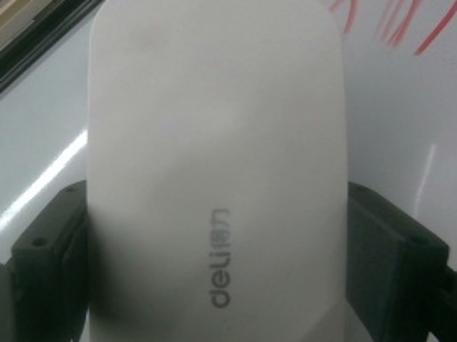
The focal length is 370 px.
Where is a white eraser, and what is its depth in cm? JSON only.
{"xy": [216, 187], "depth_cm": 8.8}
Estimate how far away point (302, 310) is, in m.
0.088
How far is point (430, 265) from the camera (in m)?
0.069
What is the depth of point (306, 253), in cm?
8.8
